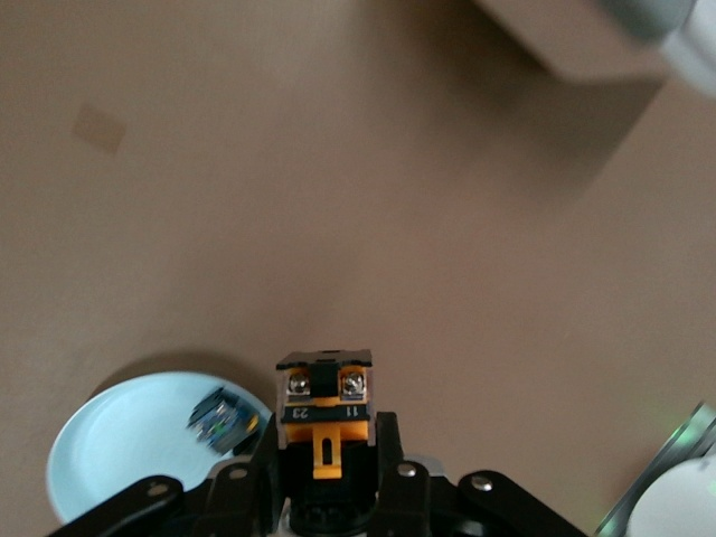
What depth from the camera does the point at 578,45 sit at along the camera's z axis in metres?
0.270

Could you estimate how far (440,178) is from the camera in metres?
0.351

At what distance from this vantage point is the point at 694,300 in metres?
0.440

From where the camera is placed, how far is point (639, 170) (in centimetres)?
38.6

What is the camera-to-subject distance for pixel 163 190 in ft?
1.023

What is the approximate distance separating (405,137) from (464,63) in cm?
7.2

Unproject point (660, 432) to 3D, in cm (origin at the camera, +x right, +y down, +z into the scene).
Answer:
(33.5, 17.8, 48.1)

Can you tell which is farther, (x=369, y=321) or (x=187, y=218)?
(x=369, y=321)

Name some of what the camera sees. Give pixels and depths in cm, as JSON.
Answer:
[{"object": "orange switch", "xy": [324, 410], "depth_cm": 12.8}]

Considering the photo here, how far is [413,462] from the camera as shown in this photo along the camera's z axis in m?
0.120

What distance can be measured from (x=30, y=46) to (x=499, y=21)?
0.321 m

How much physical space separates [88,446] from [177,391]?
8.4 cm

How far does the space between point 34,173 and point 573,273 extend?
0.438m

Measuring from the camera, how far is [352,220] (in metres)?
0.346

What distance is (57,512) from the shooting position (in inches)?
14.14

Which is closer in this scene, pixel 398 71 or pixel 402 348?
pixel 398 71

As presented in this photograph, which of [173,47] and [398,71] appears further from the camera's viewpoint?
[398,71]

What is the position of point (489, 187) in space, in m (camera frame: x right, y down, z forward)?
(0.107, -0.072, 0.362)
